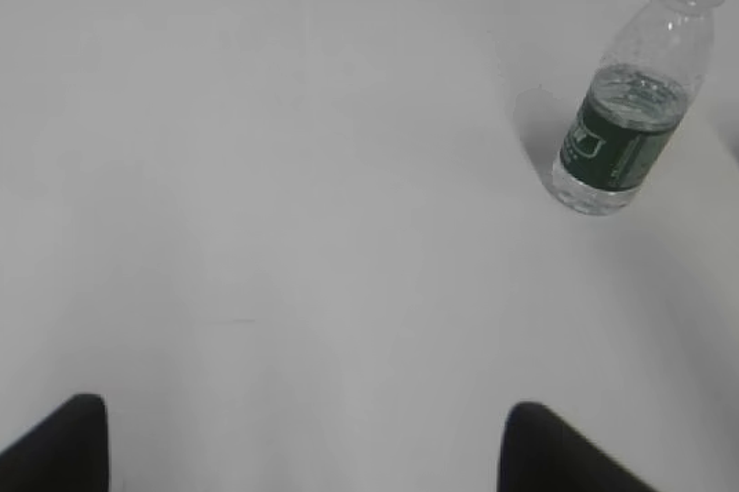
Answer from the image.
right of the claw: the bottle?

yes

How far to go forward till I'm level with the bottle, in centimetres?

30.2

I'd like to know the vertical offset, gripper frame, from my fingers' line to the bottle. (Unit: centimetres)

up: 3.0

